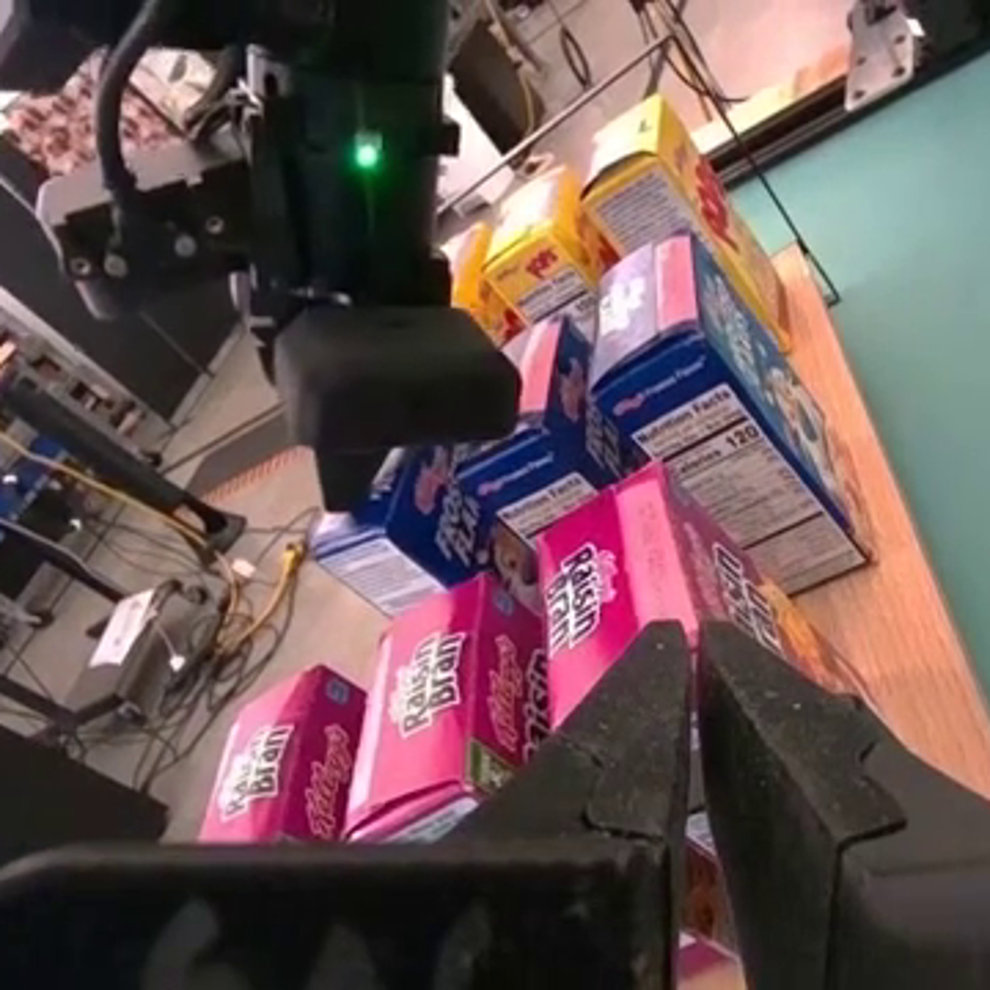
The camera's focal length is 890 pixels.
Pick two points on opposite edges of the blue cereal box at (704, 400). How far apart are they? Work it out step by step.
Actual size ≈ 13.6 cm
Edges: (610, 273), (834, 576)
Apparent size = √((834 - 610)² + (576 - 273)²) = 377 px
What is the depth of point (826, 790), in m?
0.07
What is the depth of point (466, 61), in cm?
418.0
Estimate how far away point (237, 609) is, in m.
3.15
